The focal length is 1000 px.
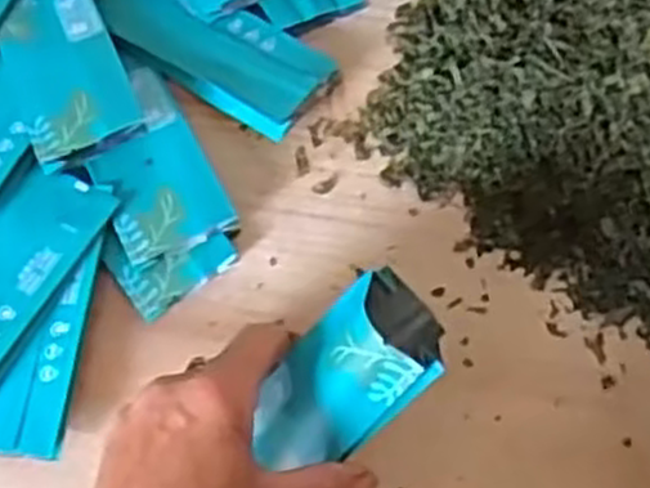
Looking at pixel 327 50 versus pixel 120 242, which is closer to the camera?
pixel 120 242

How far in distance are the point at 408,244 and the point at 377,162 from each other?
0.150 feet

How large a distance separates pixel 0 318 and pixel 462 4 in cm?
27.8

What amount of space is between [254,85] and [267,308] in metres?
0.115

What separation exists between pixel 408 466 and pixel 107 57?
0.811 ft

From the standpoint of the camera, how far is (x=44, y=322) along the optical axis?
0.454 metres

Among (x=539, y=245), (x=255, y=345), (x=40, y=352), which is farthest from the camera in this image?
(x=539, y=245)

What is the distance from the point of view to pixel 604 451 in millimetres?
465

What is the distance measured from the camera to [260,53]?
52.1 cm

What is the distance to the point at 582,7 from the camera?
508 mm

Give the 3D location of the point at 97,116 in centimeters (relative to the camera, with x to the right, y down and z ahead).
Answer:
(-11.0, -6.1, 47.7)

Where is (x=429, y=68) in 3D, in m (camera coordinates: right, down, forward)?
(0.054, -0.090, 0.522)

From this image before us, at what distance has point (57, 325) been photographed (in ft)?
1.485

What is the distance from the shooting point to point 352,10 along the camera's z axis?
1.796ft

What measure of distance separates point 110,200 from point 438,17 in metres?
0.199

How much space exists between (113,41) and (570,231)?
24.9 cm

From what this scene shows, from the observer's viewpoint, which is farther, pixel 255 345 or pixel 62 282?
pixel 62 282

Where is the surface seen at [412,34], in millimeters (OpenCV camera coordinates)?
(46, -112, 538)

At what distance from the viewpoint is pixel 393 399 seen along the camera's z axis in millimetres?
369

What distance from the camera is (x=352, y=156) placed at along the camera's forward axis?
20.21 inches

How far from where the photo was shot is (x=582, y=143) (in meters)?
0.475

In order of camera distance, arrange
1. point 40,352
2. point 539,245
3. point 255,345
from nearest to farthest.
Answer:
point 255,345 → point 40,352 → point 539,245

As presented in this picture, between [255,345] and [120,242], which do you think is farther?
[120,242]
